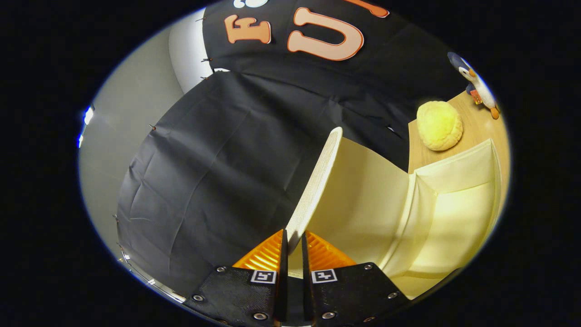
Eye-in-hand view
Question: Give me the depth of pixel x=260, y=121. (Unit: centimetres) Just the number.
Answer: 74.3

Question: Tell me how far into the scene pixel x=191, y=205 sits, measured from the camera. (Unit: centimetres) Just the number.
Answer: 57.6

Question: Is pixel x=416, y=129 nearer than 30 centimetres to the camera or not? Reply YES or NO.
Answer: NO

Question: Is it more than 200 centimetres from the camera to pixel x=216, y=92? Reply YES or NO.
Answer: NO

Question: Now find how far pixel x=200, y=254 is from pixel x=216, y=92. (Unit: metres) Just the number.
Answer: 1.100

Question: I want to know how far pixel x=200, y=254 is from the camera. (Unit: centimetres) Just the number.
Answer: 50.9

